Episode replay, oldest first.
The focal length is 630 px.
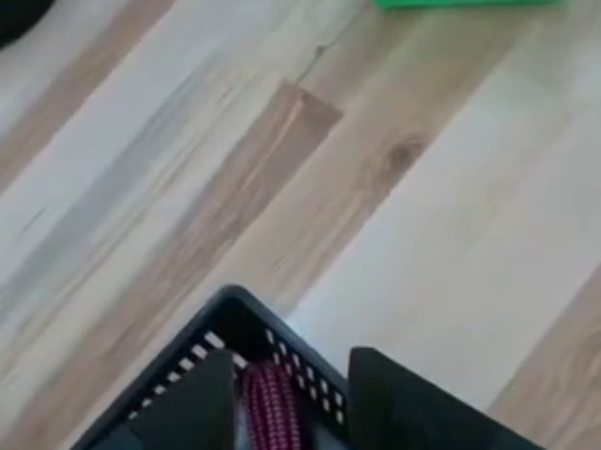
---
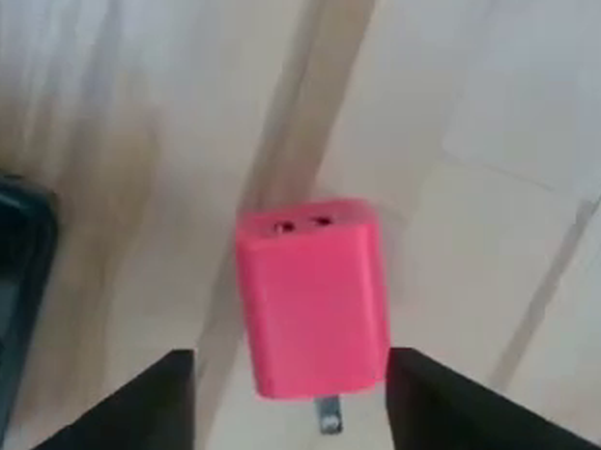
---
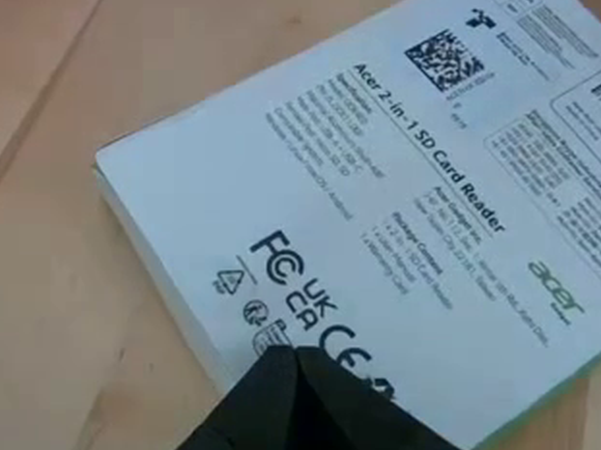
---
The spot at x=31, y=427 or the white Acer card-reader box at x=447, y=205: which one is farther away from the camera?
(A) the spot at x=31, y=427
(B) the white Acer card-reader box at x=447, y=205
(B)
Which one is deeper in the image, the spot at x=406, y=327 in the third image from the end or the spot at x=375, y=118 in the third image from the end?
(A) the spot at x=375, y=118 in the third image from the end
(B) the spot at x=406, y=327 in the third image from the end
(A)
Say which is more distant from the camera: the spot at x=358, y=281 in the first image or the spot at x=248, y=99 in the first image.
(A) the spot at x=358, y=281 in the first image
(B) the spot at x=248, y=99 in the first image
(B)
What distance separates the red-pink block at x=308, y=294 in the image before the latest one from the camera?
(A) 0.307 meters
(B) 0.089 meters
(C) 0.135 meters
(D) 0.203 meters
(C)
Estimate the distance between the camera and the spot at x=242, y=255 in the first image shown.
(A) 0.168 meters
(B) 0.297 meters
(B)
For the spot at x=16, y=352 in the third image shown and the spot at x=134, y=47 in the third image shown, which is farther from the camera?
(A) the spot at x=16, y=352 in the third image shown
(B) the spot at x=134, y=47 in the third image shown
(B)
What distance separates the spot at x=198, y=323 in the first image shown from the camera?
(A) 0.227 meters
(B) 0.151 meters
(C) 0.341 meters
(A)
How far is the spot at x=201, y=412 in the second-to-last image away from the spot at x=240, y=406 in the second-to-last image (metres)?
0.012 meters.
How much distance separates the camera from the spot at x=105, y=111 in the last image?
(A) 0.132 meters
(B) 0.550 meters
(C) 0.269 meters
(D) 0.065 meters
(A)
